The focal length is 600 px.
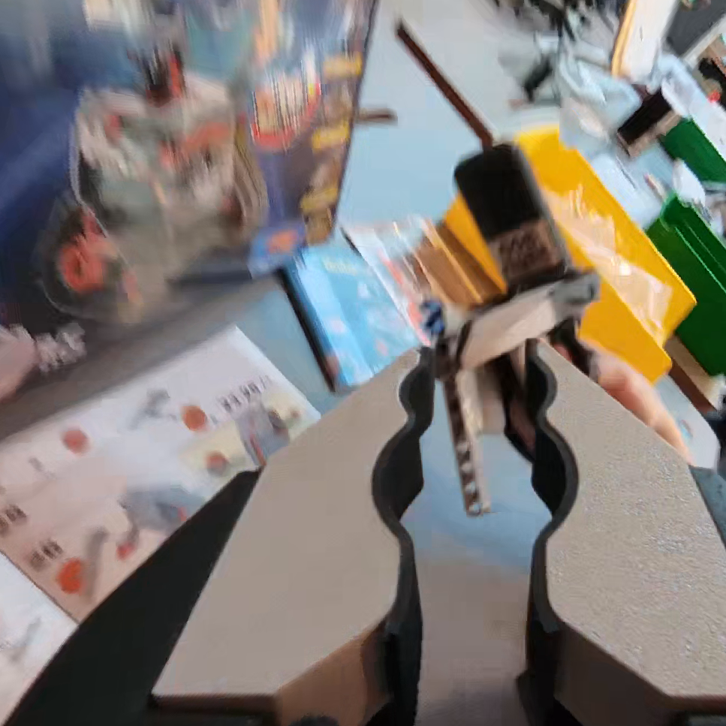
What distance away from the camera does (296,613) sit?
0.074 meters

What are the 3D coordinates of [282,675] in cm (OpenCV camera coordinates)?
(-0.8, 3.4, 6.6)

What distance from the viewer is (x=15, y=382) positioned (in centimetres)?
30.6

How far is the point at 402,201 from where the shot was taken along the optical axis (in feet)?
2.085

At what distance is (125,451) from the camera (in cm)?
33.5

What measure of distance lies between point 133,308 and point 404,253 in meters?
0.294

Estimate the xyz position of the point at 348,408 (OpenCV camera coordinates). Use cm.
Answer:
(-0.1, 0.9, 11.2)

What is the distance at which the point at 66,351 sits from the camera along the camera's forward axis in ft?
1.057

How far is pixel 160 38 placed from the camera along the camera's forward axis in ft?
0.923

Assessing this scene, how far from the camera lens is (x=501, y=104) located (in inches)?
39.03

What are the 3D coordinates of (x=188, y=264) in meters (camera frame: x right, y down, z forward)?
(-0.089, -0.052, 0.363)

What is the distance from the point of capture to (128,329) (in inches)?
13.75

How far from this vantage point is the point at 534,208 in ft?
1.153
